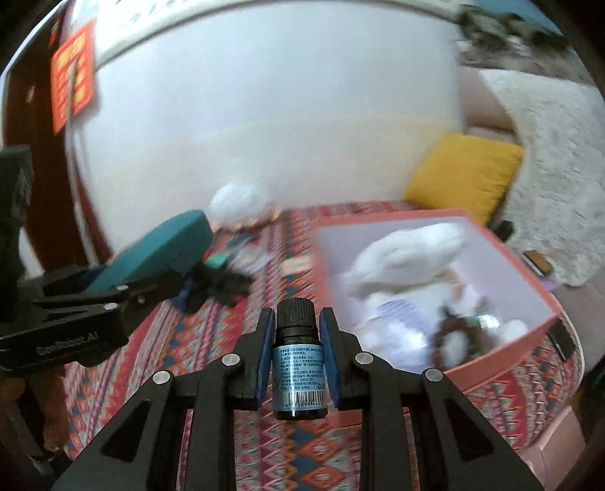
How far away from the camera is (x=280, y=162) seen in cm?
72.6

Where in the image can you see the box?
(503,340)

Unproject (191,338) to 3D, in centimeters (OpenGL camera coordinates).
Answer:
(-18.9, -14.5, -35.8)

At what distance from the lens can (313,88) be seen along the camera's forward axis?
1.976 ft

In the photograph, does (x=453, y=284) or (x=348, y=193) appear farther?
(x=348, y=193)

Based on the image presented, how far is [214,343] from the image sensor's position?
34.7 centimetres

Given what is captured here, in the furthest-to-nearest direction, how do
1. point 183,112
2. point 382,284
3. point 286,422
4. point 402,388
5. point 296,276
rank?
point 183,112
point 296,276
point 382,284
point 286,422
point 402,388

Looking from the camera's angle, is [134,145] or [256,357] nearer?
[256,357]

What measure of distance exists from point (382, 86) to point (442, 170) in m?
0.349

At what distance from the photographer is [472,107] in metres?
0.554

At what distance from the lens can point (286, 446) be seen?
0.204 meters

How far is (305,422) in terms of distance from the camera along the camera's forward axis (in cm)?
22.9

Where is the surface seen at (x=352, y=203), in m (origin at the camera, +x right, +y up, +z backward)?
(0.180, 0.176, -0.774)

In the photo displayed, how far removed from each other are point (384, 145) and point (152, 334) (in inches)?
33.83

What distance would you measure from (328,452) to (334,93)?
2.811 ft

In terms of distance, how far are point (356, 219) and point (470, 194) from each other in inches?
17.26

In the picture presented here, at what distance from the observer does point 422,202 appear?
703 mm

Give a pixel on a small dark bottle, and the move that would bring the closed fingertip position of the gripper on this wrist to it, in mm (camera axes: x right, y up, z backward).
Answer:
(299,363), offset (-1, -9, 37)

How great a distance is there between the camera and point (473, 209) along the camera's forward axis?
1.678 ft
